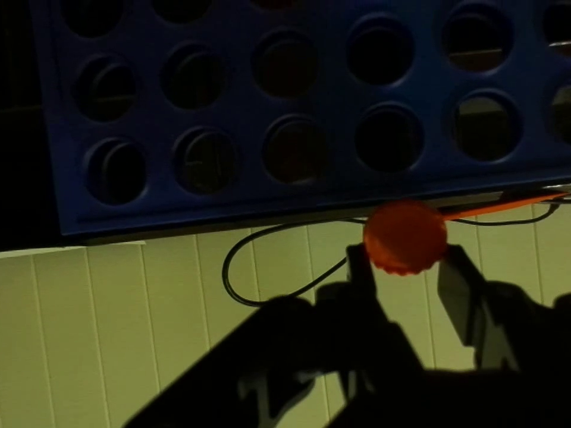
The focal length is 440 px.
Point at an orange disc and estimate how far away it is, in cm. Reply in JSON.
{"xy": [405, 236], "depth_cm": 15.9}
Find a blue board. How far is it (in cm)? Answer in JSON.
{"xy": [230, 208], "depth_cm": 16.3}
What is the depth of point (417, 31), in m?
0.15
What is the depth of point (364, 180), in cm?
15.9
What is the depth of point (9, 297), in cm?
66.0
